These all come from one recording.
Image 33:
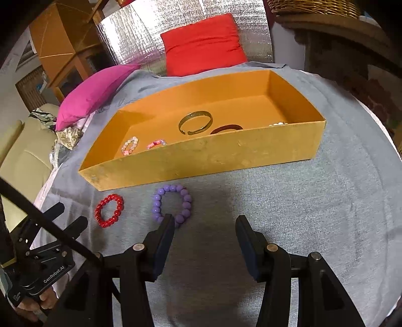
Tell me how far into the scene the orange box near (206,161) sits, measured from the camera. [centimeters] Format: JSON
{"answer_cm": 17.7}

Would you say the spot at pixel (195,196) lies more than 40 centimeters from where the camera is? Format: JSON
{"answer": false}

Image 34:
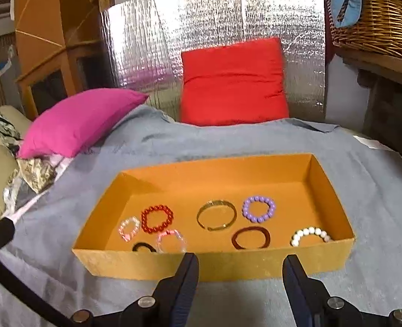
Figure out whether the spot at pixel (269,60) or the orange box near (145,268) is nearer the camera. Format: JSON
{"answer": "orange box near (145,268)"}

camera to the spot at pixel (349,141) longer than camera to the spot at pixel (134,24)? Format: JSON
{"answer": false}

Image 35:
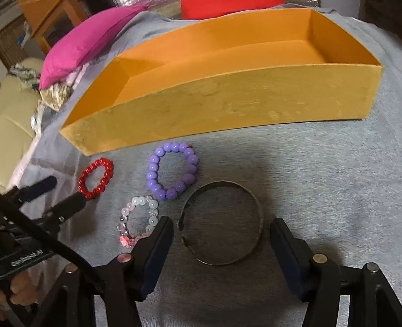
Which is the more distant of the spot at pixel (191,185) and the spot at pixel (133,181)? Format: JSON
{"answer": "spot at pixel (133,181)"}

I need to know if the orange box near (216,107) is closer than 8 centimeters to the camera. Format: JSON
{"answer": false}

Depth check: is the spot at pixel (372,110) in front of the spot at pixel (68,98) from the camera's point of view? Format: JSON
{"answer": true}

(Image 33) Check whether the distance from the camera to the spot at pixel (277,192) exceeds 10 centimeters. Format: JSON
{"answer": true}

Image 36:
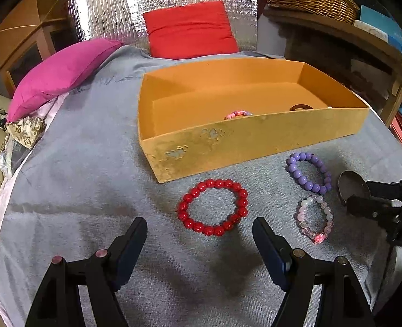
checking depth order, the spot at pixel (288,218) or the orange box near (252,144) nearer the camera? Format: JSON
{"answer": "spot at pixel (288,218)"}

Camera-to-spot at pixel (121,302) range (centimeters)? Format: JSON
{"answer_cm": 9.6}

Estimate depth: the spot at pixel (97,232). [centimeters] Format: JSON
{"answer_cm": 14.2}

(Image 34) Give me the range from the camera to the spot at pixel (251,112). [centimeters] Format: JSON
{"answer_cm": 77.8}

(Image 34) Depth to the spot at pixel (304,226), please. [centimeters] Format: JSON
{"answer_cm": 29.7}

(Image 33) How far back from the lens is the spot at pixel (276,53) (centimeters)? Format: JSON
{"answer_cm": 62.8}

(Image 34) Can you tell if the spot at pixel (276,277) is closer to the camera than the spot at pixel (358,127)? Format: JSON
{"answer": true}

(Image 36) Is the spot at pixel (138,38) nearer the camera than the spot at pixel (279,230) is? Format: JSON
{"answer": false}

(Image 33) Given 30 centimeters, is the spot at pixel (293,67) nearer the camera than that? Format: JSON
{"answer": false}

